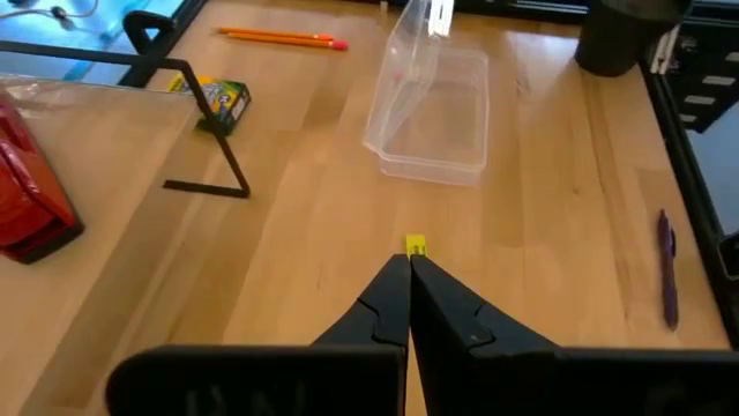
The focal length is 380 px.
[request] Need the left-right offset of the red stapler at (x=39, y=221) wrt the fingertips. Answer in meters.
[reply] Left 0.20 m.
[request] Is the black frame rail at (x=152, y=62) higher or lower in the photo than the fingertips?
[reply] Higher.
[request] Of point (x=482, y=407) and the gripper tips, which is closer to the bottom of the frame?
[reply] Point (x=482, y=407).
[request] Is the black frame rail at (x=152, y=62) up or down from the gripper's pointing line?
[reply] Up.
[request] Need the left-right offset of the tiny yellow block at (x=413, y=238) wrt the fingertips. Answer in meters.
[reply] Right 0.03 m.
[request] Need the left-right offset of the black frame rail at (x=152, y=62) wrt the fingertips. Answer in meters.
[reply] Left 0.18 m.
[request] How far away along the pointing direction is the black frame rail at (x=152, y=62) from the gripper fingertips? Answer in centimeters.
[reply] Around 20 cm.
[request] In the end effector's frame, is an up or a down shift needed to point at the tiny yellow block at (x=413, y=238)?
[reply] Down.
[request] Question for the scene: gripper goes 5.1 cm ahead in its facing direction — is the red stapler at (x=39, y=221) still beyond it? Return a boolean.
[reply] True
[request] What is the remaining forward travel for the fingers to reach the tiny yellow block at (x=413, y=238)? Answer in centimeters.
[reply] Around 27 cm.
